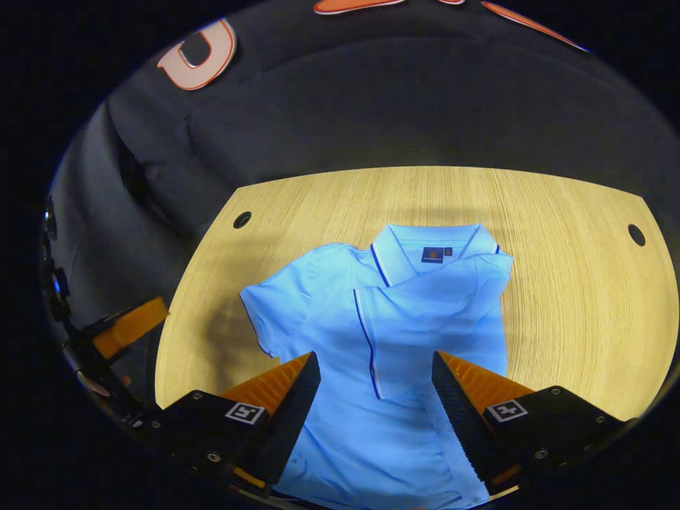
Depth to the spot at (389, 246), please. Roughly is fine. 312 mm
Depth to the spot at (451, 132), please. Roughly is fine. 306 mm
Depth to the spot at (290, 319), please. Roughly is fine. 304 mm
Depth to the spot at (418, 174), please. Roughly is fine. 400 mm
